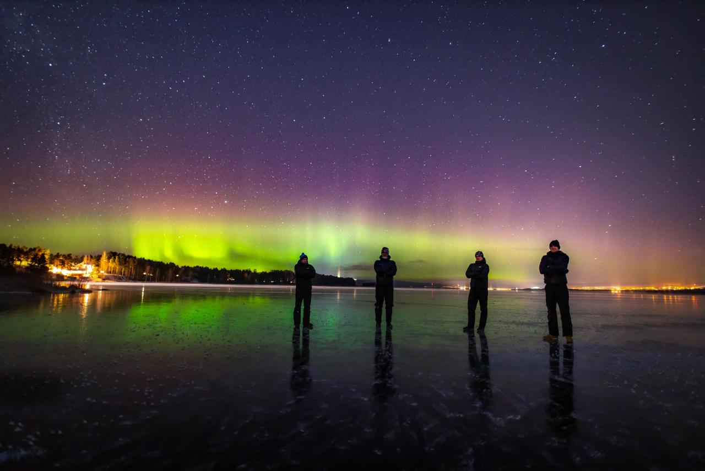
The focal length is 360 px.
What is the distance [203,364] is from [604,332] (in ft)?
33.0

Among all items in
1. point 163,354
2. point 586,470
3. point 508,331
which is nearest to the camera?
point 586,470

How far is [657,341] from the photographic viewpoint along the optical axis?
8.30 m

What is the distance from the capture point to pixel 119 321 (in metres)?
10.3

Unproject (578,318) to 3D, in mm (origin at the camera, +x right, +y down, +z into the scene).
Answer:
(8694, 3195, 13852)

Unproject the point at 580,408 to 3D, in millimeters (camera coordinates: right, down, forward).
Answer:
(2314, 1756, 3643)

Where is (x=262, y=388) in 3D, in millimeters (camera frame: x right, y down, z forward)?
(-1046, 1776, 4176)

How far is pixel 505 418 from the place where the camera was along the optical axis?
3.38 meters

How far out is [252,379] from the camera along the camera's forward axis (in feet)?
14.9

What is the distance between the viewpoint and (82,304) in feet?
54.2

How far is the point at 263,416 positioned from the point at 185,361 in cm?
285

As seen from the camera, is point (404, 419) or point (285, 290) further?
point (285, 290)

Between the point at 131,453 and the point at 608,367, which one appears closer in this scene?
the point at 131,453

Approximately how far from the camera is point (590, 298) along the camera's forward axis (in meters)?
41.9

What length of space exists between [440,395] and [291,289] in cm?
5176

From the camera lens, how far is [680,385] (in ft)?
15.0

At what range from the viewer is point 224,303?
19.3 metres

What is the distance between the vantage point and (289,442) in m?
2.79

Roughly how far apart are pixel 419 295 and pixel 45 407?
41809mm

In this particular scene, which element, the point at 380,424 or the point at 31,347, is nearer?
the point at 380,424

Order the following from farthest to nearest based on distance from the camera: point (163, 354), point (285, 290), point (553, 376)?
point (285, 290) > point (163, 354) > point (553, 376)

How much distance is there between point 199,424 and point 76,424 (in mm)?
1061

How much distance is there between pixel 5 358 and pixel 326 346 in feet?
16.5
